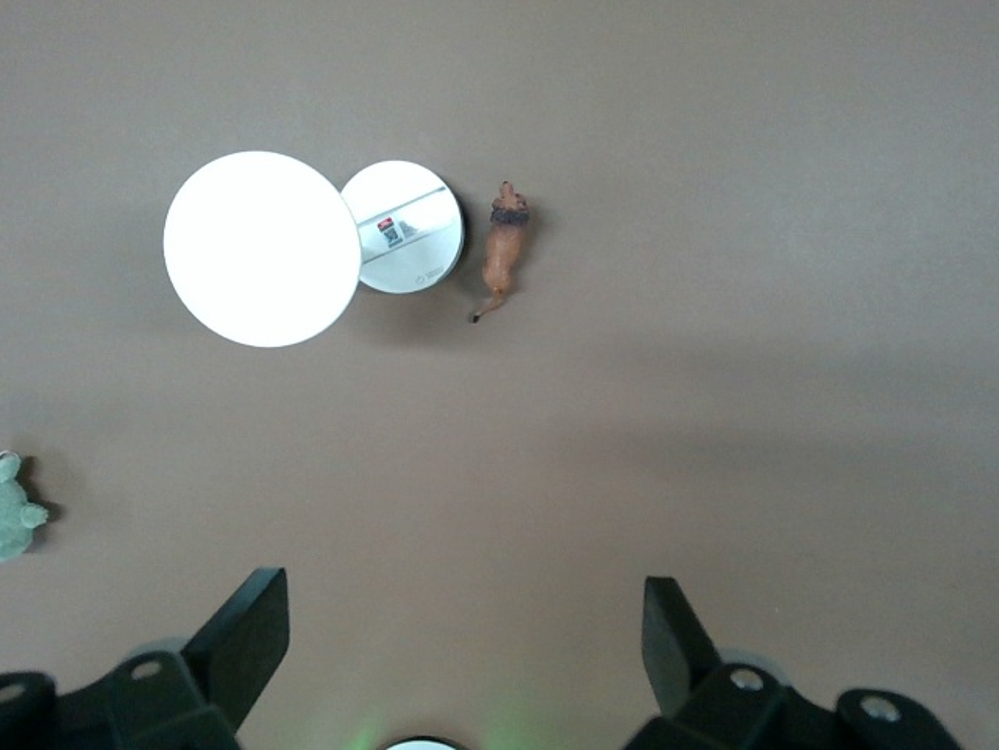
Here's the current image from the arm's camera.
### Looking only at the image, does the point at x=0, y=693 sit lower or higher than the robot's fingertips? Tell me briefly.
The point at x=0, y=693 is lower in the image.

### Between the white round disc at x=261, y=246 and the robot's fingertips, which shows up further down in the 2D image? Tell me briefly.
The robot's fingertips are further down in the 2D image.

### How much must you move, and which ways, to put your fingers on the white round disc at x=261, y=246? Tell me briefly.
Move 0.139 metres left, 0.127 metres up and 0.216 metres forward.

